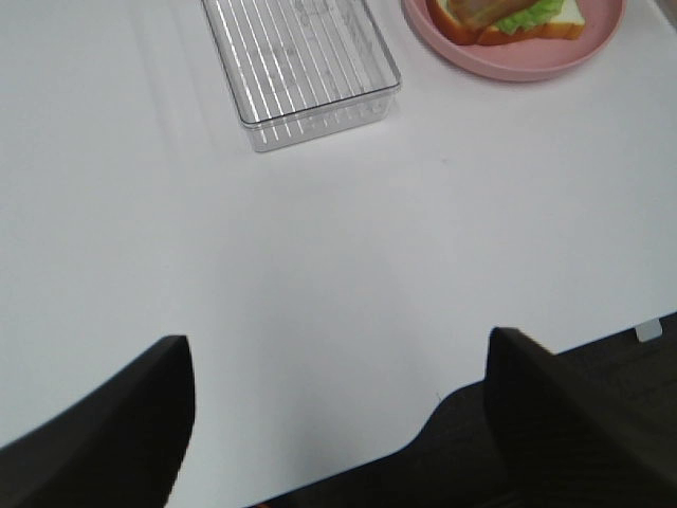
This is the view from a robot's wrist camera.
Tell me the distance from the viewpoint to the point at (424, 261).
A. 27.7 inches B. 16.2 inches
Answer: B
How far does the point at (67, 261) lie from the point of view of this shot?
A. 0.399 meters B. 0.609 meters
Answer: A
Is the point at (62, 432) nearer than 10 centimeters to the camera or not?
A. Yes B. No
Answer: A
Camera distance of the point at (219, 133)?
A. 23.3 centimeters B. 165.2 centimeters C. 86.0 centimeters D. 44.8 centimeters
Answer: D
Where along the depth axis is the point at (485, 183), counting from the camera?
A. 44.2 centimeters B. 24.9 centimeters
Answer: A
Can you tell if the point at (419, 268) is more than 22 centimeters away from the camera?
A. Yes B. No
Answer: A
